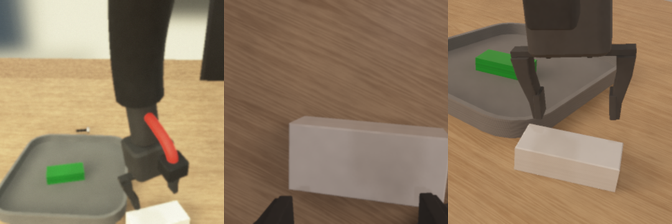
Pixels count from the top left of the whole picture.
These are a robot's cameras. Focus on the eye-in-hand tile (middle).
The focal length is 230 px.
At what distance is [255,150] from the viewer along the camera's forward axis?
0.19 metres

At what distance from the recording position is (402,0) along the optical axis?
14.2cm

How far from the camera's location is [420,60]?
14.5 cm

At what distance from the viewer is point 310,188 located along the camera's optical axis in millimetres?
149

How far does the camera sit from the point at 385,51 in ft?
0.49

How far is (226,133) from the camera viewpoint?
19.1cm

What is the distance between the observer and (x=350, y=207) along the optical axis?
0.17m

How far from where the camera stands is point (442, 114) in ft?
0.48

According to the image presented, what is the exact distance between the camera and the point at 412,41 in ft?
0.47

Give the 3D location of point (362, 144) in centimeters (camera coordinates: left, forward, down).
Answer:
(-1.6, 13.5, 2.0)
